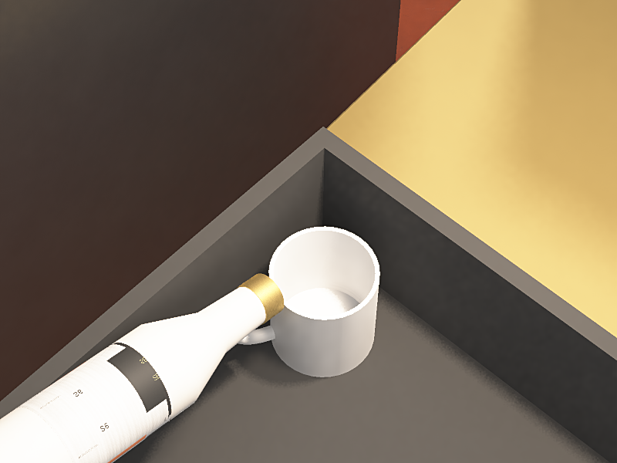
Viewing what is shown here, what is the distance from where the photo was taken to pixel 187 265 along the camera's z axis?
3.069ft

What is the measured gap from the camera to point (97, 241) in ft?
4.29

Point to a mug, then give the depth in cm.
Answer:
[323,288], 106.0 cm

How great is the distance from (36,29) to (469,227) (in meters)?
0.36

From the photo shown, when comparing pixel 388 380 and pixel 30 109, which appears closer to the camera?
pixel 388 380

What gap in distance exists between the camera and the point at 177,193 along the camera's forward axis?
1382mm

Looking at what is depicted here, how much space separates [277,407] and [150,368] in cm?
15.9

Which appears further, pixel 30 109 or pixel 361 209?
pixel 30 109

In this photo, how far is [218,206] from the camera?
1.47 metres

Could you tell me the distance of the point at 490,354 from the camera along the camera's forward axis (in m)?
1.01

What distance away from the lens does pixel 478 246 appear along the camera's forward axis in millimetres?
945

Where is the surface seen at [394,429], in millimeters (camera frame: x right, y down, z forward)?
(60, 138, 999)

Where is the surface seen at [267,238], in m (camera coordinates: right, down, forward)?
(-0.029, 0.005, 1.006)

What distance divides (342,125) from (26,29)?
264mm

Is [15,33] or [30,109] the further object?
[30,109]

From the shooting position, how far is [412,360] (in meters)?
1.03

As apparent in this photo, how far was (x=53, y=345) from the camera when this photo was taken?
4.425ft

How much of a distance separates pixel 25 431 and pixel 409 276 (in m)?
0.32
